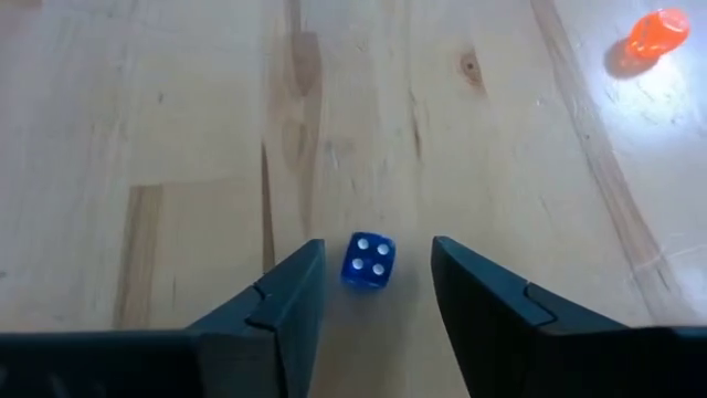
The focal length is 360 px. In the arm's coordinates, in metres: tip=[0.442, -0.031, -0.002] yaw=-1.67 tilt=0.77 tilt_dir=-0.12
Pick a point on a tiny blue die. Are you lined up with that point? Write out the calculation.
Tiny blue die: at (367, 261)
Going straight down, the gripper lands at: (386, 258)
Gap right in the image ≈ -0.006 m
Gap up in the image ≈ -0.003 m
Image right, in the arm's axes = (cos(yaw), sin(yaw)) = (cos(-1.67), sin(-1.67)) = (-0.099, -0.995)
Image up, in the arm's axes = (-sin(yaw), cos(yaw)) = (0.995, -0.099)
Move = gap right * image right + gap up * image up = -0.006 * (-0.099, -0.995) + (-0.003) * (0.995, -0.099) = (-0.002, 0.006) m
Target = tip + move = (0.442, -0.031) + (-0.002, 0.006) = (0.440, -0.025) m
Length of the move = sqrt((-0.002)^2 + 0.006^2) = 0.006 m
Lined up (within 0.02 m)? 0.006 < 0.02, so yes
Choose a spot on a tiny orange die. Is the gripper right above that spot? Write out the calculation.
Tiny orange die: at (657, 32)
Going straight down, the gripper lands at: (386, 258)
Gap right in the image ≈ 0.116 m
Gap up in the image ≈ 0.095 m
Image right, in the arm's axes = (cos(yaw), sin(yaw)) = (cos(-1.67), sin(-1.67)) = (-0.099, -0.995)
Image up, in the arm's axes = (-sin(yaw), cos(yaw)) = (0.995, -0.099)
Move = gap right * image right + gap up * image up = 0.116 * (-0.099, -0.995) + 0.095 * (0.995, -0.099) = (0.083, -0.125) m
Target = tip + move = (0.442, -0.031) + (0.083, -0.125) = (0.525, -0.156) m
Length of the move = sqrt(0.083^2 + (-0.125)^2) = 0.150 m
Lined up (within 0.02 m)? 0.150 >= 0.02, so no
